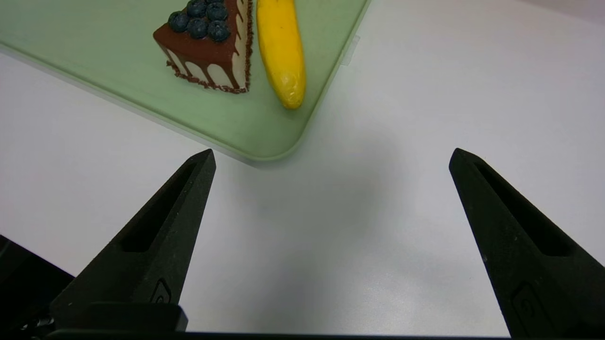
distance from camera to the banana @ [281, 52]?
231mm

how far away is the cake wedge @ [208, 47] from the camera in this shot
225mm

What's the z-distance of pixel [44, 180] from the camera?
262mm

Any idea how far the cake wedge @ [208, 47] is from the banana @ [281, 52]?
54mm

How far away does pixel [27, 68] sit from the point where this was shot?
288mm

